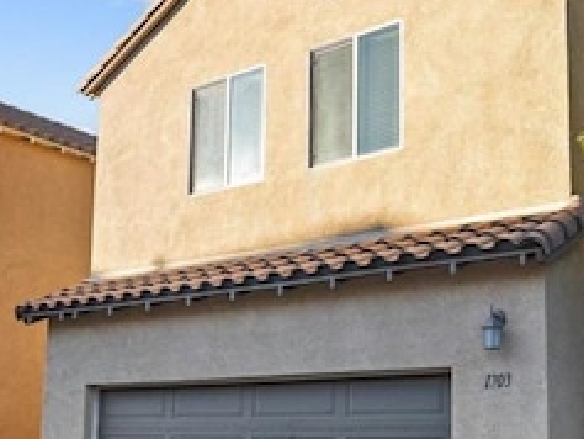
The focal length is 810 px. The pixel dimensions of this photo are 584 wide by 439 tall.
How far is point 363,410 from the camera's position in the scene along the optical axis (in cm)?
782

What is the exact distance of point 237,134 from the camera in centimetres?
1061

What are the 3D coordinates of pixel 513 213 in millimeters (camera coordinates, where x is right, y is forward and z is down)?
(2114, 7649, -57)

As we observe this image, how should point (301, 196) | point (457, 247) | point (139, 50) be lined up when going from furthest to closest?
1. point (139, 50)
2. point (301, 196)
3. point (457, 247)

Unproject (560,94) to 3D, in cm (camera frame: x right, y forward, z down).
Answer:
(252, 763, -115)

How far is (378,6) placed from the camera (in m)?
9.38

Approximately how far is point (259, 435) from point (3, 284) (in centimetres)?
825

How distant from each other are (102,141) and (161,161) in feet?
4.42

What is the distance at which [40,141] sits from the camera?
1634 centimetres

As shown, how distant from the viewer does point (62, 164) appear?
55.2ft

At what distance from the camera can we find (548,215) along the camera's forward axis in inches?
281

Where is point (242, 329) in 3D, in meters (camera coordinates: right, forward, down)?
(-0.52, 8.87, 1.20)

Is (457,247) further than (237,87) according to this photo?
No

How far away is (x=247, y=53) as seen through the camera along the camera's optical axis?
10699mm

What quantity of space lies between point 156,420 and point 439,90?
198 inches

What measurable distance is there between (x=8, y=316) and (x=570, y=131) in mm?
11146

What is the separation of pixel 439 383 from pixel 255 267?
2509 mm

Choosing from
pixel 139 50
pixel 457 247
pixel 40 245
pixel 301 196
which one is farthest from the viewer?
pixel 40 245

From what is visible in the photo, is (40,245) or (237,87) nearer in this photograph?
(237,87)

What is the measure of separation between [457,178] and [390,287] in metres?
1.37

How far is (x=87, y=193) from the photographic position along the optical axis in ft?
56.1

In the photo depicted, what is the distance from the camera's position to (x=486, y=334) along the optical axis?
6.76 metres
